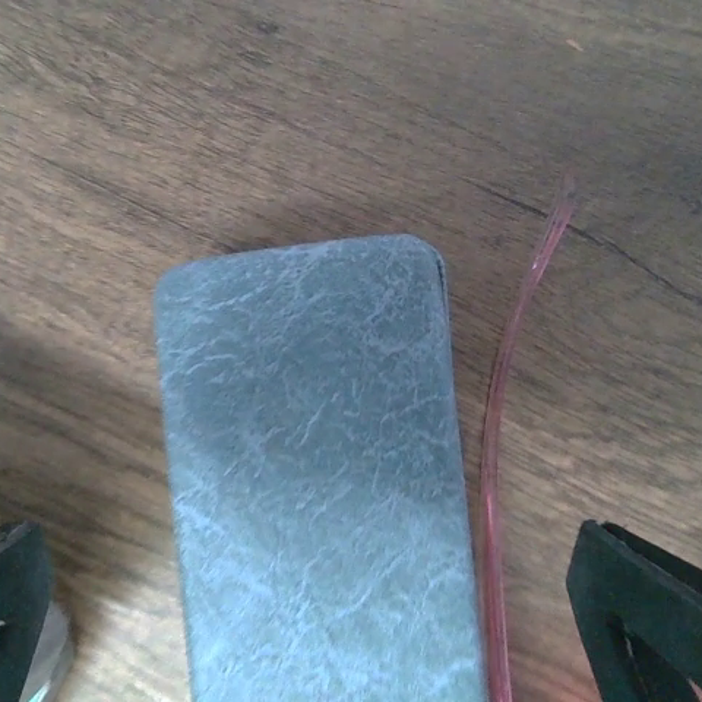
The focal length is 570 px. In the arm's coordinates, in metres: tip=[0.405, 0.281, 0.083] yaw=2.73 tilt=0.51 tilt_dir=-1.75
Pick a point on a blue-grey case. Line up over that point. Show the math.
Blue-grey case: pixel (310, 420)
Going straight down, the gripper lands at: (326, 516)
Gap right in the picture ≈ -0.004 m
Gap up in the picture ≈ 0.021 m
Picture right, in the arm's axes = (cos(yaw), sin(yaw)) = (cos(2.73), sin(2.73)) = (-0.916, 0.400)
Picture up, in the arm's axes = (-sin(yaw), cos(yaw)) = (-0.400, -0.916)
Move = gap right × picture right + gap up × picture up = -0.004 × (-0.916, 0.400) + 0.021 × (-0.400, -0.916) = (-0.005, -0.021) m
Goal = tip + move = (0.405, 0.281) + (-0.005, -0.021) = (0.400, 0.260) m
Length of the move = √((-0.005)² + (-0.021)²) = 0.022 m
Lined up before moving (within 0.02 m)? 0.022 ≥ 0.02, so no
